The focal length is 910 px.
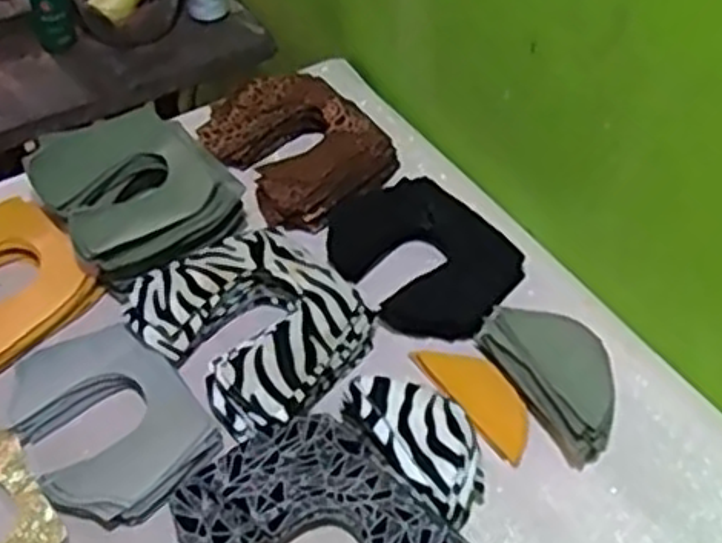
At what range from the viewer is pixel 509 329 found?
70.6 cm

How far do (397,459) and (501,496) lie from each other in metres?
0.078

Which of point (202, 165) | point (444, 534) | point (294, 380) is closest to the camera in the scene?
point (444, 534)

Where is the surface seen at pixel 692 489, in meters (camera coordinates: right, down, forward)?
(0.226, 0.149, 0.656)

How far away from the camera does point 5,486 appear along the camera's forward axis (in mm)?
637

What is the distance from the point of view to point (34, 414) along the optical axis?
0.657m

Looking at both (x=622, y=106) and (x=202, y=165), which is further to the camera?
(x=202, y=165)

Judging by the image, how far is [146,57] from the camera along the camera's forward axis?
0.966 metres

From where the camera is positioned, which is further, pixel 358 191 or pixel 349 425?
pixel 358 191

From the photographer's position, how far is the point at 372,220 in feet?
2.599

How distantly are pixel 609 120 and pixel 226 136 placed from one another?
354 millimetres

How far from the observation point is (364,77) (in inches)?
37.83

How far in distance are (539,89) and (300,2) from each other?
1.326 ft

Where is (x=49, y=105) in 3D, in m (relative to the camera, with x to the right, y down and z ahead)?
(-0.322, -0.171, 0.919)

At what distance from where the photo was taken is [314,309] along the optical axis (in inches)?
27.01

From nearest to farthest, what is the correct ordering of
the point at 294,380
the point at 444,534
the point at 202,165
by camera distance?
the point at 444,534
the point at 294,380
the point at 202,165

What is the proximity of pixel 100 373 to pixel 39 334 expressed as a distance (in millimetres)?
74

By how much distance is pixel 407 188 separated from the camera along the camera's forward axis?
31.57 inches

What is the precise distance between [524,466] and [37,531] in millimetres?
339

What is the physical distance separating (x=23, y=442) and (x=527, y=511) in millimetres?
359

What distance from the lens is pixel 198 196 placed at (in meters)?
0.755

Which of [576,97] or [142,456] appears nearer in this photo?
[142,456]

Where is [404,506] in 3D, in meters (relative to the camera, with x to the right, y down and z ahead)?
(0.027, 0.152, 0.605)
